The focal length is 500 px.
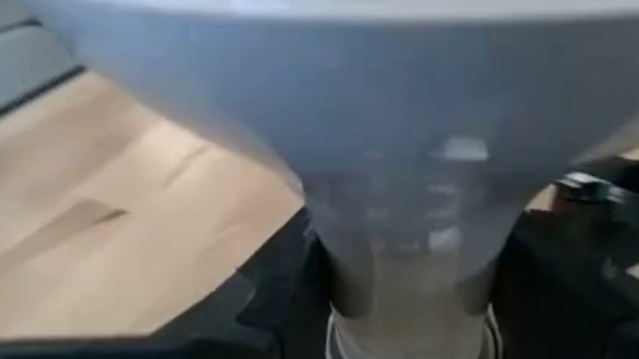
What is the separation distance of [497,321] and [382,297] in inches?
1.14

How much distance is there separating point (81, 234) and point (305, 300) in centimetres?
17.4

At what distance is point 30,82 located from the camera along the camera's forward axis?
1.070 feet

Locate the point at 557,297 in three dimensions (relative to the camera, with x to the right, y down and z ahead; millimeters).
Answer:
(34, 17, 70)

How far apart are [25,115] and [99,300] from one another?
164mm

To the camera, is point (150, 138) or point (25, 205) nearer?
point (25, 205)

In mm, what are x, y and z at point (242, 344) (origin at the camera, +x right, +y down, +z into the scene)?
(-7, 16, 51)

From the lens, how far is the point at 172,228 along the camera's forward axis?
0.218 meters

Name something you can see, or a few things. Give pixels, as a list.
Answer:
- dome [410, 25]

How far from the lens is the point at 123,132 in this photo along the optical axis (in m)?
0.281

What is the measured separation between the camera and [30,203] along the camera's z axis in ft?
0.759

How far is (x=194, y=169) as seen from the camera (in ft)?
0.822

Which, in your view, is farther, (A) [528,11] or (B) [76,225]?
(B) [76,225]

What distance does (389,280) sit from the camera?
0.077 m

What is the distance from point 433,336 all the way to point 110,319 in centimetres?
14.0

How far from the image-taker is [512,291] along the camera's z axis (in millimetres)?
86

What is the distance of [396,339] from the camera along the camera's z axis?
87 mm
